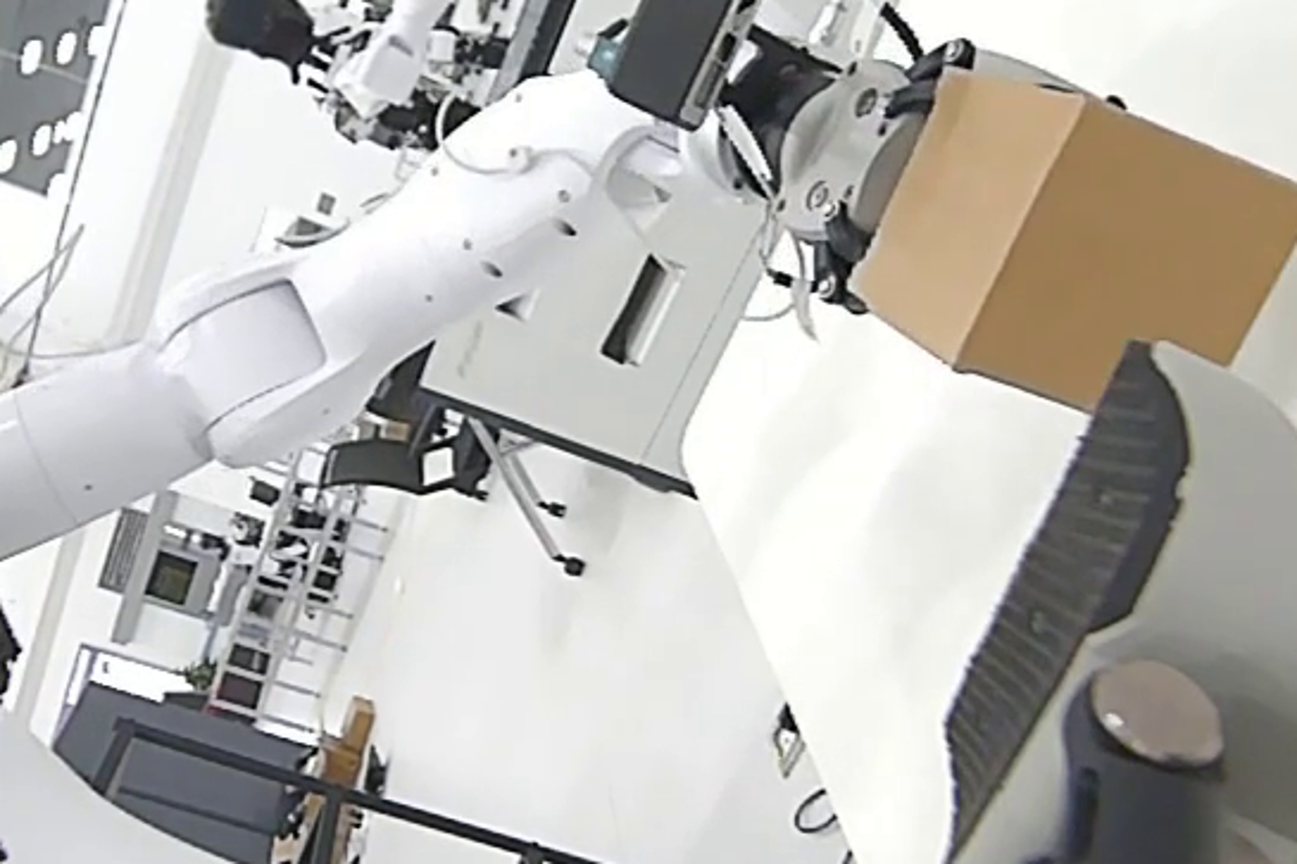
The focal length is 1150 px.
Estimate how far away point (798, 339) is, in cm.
80.5
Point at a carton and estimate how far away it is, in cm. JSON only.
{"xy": [1079, 239], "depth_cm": 31.1}
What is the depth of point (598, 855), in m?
2.525
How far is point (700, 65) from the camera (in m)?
0.393
